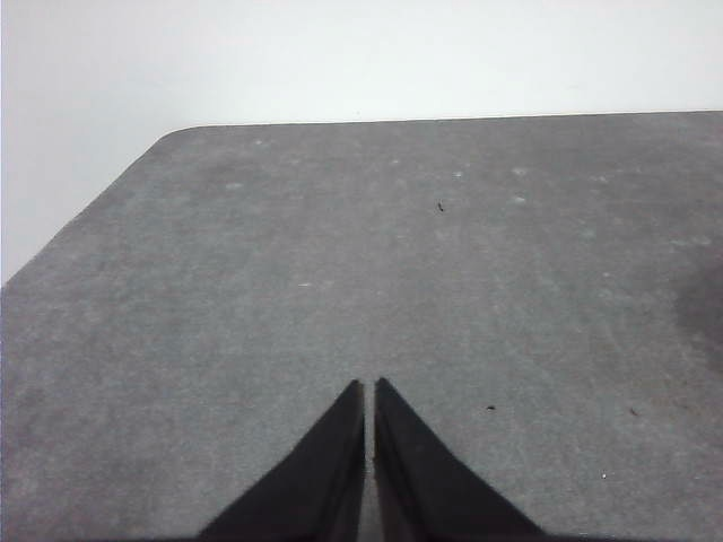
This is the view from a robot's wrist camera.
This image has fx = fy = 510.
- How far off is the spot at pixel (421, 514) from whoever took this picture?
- about 71 mm
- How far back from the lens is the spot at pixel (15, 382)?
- about 298 mm
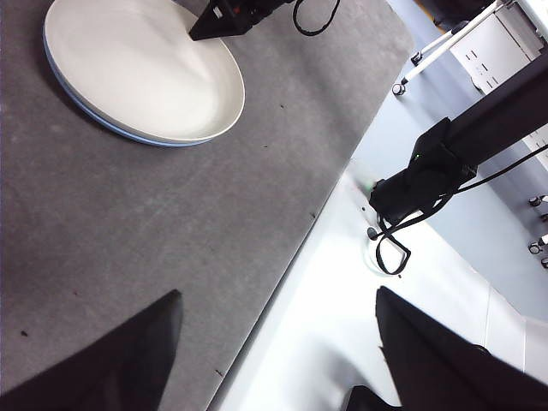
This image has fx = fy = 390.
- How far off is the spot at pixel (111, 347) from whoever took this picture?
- about 86 mm
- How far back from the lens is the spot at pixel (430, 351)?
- about 84 mm
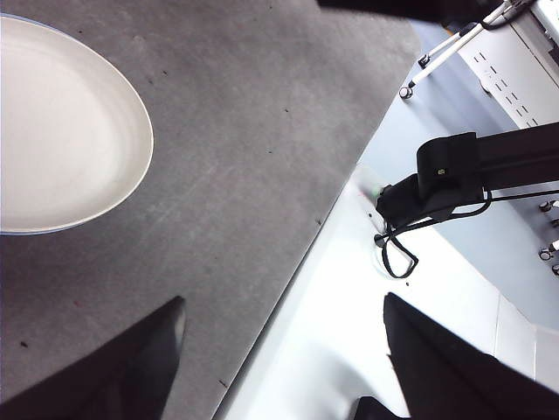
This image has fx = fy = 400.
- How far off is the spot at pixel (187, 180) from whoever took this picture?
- about 407 mm
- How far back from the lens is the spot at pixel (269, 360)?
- about 384 mm
